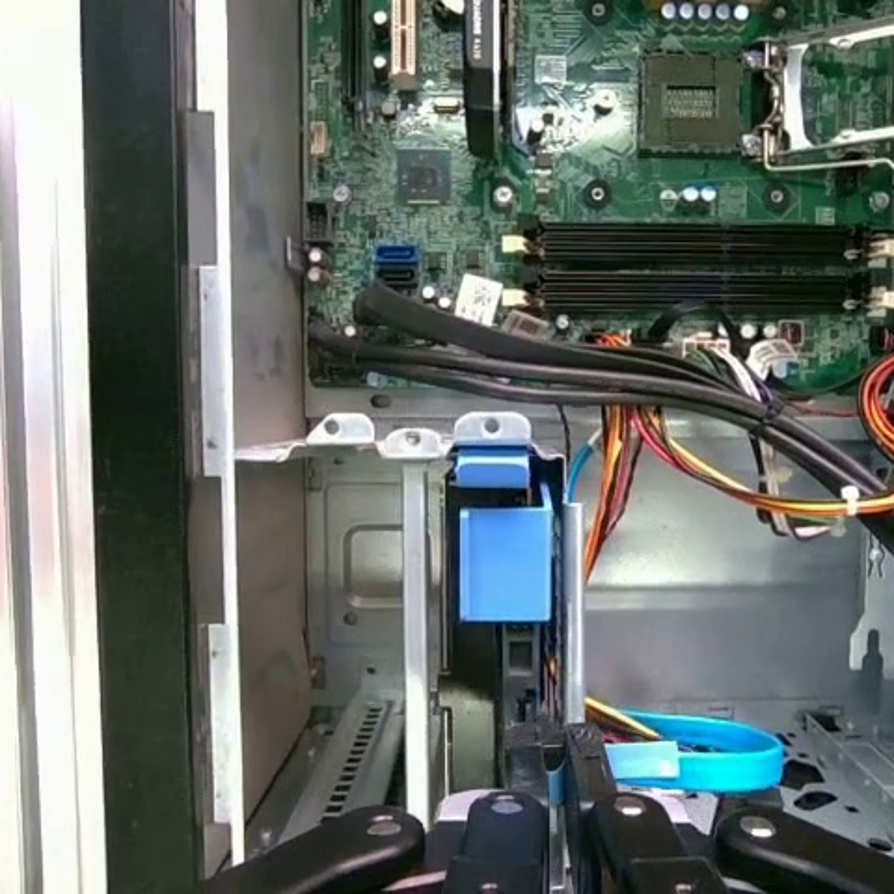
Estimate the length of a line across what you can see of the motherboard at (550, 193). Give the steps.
Actual size ≈ 24.2 cm
Opposite edges: (306, 193), (893, 193)
Size in pixels = 893 - 306 = 587 px
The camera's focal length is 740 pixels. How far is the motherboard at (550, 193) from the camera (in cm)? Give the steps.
Distance = focal length · actual size / size in pixels = 740 · 24.2 / 587 = 30.5 cm
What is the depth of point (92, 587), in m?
0.324
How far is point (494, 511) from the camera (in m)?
0.168
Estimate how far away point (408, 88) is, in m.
0.295
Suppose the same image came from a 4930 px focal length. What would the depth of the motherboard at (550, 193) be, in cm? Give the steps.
Distance = focal length · actual size / size in pixels = 4930 · 24.2 / 587 = 203.2 cm
